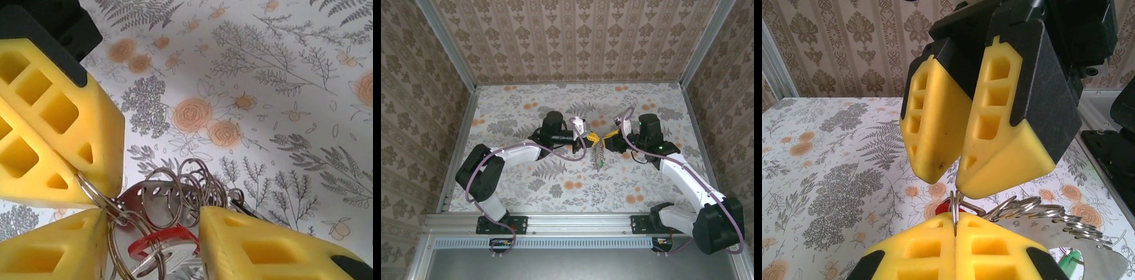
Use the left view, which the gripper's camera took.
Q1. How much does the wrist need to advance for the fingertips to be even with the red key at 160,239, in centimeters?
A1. Close to 0.9 centimeters.

